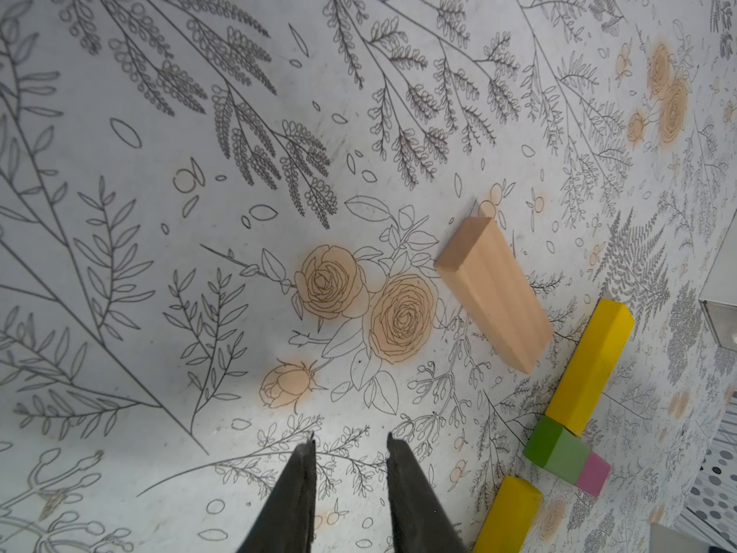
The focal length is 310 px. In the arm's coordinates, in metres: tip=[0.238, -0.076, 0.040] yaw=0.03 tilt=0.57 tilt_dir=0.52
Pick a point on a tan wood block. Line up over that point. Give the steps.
Tan wood block: pixel (493, 292)
Spot straight below the gripper: (304, 398)
Gap right in the picture ≈ 0.090 m
Gap up in the picture ≈ 0.031 m
Picture right, in the arm's axes = (cos(yaw), sin(yaw)) = (cos(0.03), sin(0.03)) = (1.000, 0.030)
Picture up, in the arm's axes = (-sin(yaw), cos(yaw)) = (-0.030, 1.000)
Move = gap right × picture right + gap up × picture up = 0.090 × (1.000, 0.030) + 0.031 × (-0.030, 1.000) = (0.089, 0.034) m
Target = tip + move = (0.238, -0.076) + (0.089, 0.034) = (0.327, -0.042) m
Distance to move = √(0.089² + 0.034²) = 0.095 m
Lined up already (within 0.02 m)? 0.095 ≥ 0.02, so no
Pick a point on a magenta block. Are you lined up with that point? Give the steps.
Magenta block: pixel (592, 474)
Spot straight below the gripper: (304, 398)
Gap right in the picture ≈ 0.241 m
Gap up in the picture ≈ -0.132 m
Picture right, in the arm's axes = (cos(yaw), sin(yaw)) = (cos(0.03), sin(0.03)) = (1.000, 0.030)
Picture up, in the arm's axes = (-sin(yaw), cos(yaw)) = (-0.030, 1.000)
Move = gap right × picture right + gap up × picture up = 0.241 × (1.000, 0.030) + (-0.132) × (-0.030, 1.000) = (0.245, -0.125) m
Target = tip + move = (0.238, -0.076) + (0.245, -0.125) = (0.483, -0.201) m
Distance to move = √(0.245² + (-0.125)²) = 0.275 m
Lined up (within 0.02 m)? 0.275 ≥ 0.02, so no
